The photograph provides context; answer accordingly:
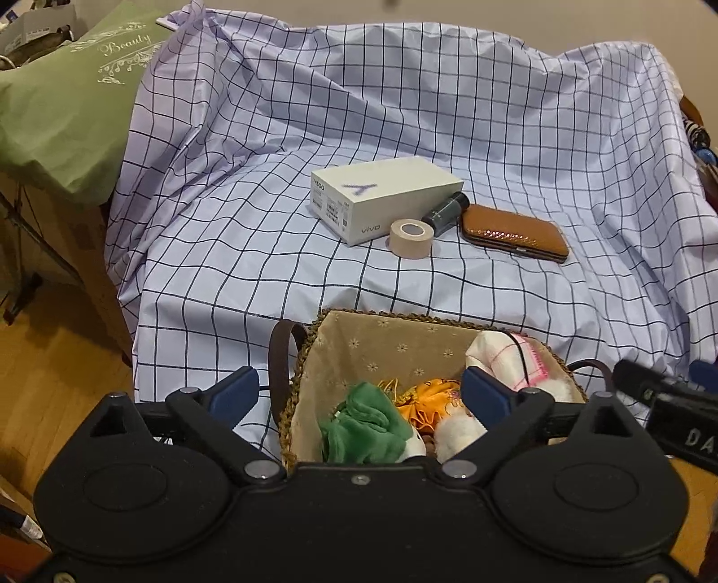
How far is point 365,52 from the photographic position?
1.565 ft

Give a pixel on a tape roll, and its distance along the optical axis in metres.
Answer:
[411,238], 0.351 metres

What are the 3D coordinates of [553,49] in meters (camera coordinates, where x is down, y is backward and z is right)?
(-0.483, -0.449, 0.377)

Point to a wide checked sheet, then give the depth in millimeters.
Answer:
(404,112), 544 millimeters

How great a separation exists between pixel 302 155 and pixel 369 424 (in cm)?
46.3

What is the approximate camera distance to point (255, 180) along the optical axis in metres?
0.437

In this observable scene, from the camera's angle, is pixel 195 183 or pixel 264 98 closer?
pixel 195 183

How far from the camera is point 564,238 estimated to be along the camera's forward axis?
0.427 metres

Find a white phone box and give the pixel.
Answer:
(382,197)

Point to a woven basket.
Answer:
[310,341]

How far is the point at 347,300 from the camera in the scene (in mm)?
313

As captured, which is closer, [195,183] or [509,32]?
[195,183]

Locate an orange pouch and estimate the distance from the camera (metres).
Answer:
(426, 399), 0.272 metres

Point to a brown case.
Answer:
(516,231)

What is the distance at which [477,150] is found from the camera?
1.857ft

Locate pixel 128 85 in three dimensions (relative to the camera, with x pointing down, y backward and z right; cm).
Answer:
(-27.3, -29.5, -30.9)

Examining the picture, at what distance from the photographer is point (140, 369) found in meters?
0.296

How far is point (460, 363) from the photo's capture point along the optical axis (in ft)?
1.036

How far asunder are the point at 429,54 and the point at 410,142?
178 millimetres

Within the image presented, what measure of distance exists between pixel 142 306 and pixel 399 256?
289 mm

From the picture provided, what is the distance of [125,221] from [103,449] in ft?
1.432

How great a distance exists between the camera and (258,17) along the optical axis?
45.5 cm

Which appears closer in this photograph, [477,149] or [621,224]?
[621,224]
